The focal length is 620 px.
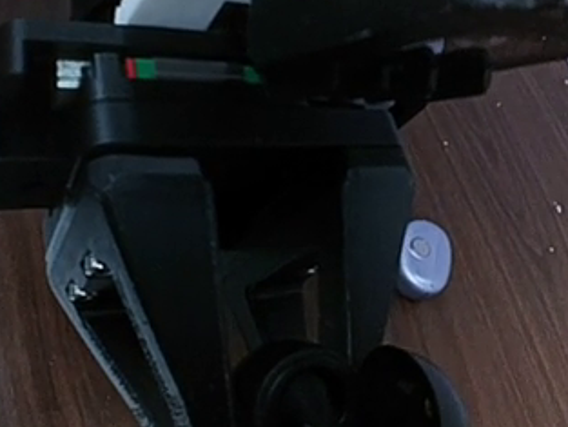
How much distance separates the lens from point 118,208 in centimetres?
10.2

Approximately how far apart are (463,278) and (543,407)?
5.02 inches

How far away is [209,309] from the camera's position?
4.21 inches

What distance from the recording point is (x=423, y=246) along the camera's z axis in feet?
1.472

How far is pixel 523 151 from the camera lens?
0.592 meters

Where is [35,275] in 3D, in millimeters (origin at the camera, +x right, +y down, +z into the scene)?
(-150, 40, 353)

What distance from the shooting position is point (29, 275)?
35.2 centimetres

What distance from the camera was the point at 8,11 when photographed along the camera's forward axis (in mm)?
425

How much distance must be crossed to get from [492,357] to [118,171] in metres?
0.421

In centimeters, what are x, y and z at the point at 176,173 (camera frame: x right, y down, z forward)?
(-1.9, -0.7, 10.6)

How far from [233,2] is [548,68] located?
0.683 metres

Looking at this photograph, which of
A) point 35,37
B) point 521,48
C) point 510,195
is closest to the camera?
point 521,48

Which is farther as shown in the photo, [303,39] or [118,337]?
[118,337]

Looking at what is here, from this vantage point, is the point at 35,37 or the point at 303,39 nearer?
the point at 303,39

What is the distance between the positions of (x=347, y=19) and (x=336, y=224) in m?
0.062

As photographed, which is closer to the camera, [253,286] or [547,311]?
[253,286]

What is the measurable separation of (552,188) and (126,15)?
0.563 m

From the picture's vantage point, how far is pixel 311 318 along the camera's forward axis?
0.454 feet

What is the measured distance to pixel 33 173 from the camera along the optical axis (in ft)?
0.396

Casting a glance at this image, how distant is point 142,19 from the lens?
0.112 meters

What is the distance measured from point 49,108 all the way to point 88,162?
1.7 centimetres

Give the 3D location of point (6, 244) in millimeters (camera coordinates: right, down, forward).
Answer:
(-170, 23, 354)

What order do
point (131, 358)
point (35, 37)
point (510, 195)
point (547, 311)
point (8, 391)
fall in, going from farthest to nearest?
point (510, 195)
point (547, 311)
point (8, 391)
point (131, 358)
point (35, 37)
